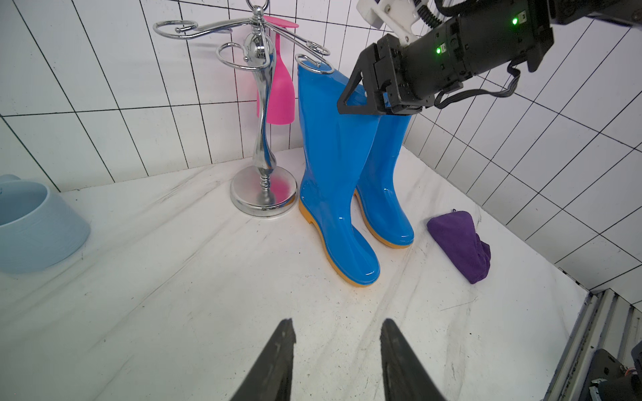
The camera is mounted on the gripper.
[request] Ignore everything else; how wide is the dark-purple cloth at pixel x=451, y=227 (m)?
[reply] Measured across, the dark-purple cloth at pixel x=451, y=227 comes to 0.075 meters.
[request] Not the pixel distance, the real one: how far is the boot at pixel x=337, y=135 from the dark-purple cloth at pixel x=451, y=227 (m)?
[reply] The boot at pixel x=337, y=135 and the dark-purple cloth at pixel x=451, y=227 are 0.343 meters apart.
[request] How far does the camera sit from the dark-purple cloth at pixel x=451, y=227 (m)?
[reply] The depth of the dark-purple cloth at pixel x=451, y=227 is 0.503 meters.
